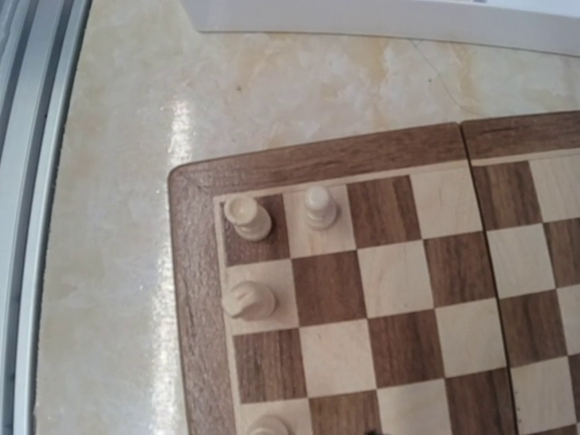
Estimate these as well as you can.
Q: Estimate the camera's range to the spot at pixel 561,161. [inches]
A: That's 8.0 in.
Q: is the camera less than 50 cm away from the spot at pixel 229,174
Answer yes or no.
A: yes
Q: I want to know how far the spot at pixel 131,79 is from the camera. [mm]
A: Somewhere near 264 mm.
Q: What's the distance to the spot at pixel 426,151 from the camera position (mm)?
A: Estimated at 210 mm.
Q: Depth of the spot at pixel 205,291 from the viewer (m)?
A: It's 0.207 m away.
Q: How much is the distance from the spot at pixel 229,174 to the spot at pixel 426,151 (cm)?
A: It comes to 9.3 cm.
